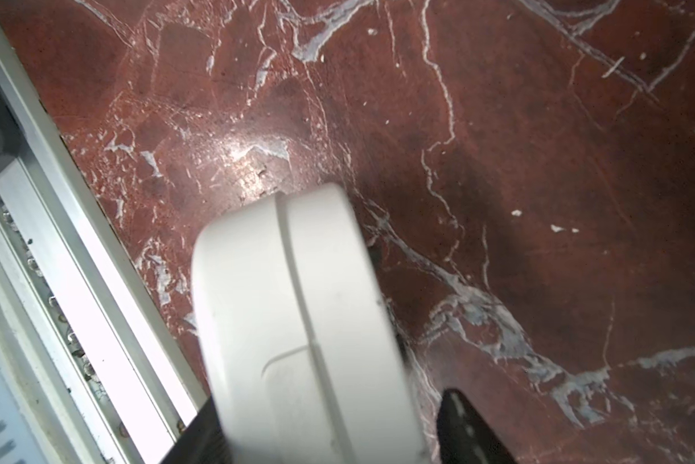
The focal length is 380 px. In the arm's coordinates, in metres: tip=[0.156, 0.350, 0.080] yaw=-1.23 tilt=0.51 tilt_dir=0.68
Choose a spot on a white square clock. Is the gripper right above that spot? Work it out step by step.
White square clock: at (304, 314)
Spot straight below the gripper: (335, 408)
Offset right in the picture ≈ -0.003 m
Offset up in the picture ≈ 0.028 m
Picture right, in the arm's axes = (cos(yaw), sin(yaw)) = (cos(-1.23), sin(-1.23)) = (0.334, -0.942)
Picture up, in the arm's axes = (-sin(yaw), cos(yaw)) = (0.942, 0.334)
Move = offset right × picture right + offset up × picture up = -0.003 × (0.334, -0.942) + 0.028 × (0.942, 0.334) = (0.025, 0.012) m
Target = tip + move = (0.156, 0.350) + (0.025, 0.012) = (0.181, 0.362) m
Distance to move = √(0.025² + 0.012²) = 0.028 m
Lined up (within 0.02 m)? 0.028 ≥ 0.02, so no
